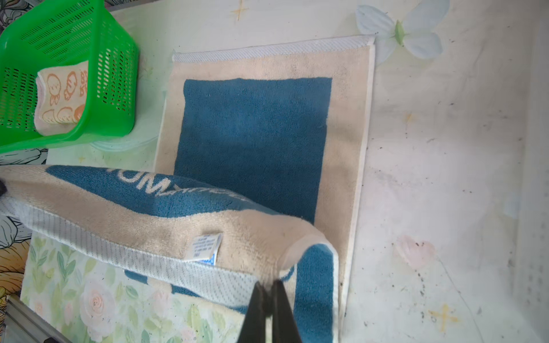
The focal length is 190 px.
**Find the distance between the spot at pixel (x=462, y=113) and the camera. In metres, please. Reply in plain English.**
In this image, the depth of the spot at pixel (x=462, y=113) is roughly 0.214 meters.

**What is the distance between the camera and the spot at pixel (x=420, y=89), in metres? Reply in plain English.**
The camera's distance to the spot at pixel (x=420, y=89) comes out to 0.229 meters.

**How far away does the spot at pixel (x=346, y=148) sit from the point where this was shot, in metres? Reply in plain English.**
The depth at the spot at pixel (x=346, y=148) is 0.252 meters.

**how far is it the spot at pixel (x=383, y=155) to the spot at pixel (x=416, y=129)
In metres, please. Reply in plain English.**
Measured point to point, the spot at pixel (x=383, y=155) and the spot at pixel (x=416, y=129) are 0.046 meters apart.

**depth of the spot at pixel (x=331, y=307)
In metres, please. Reply in plain English.**
From where the picture was taken, the spot at pixel (x=331, y=307) is about 0.231 meters away.

**Is the spot at pixel (x=416, y=129) more distant from the camera than 0.09 meters? Yes or no?**
yes

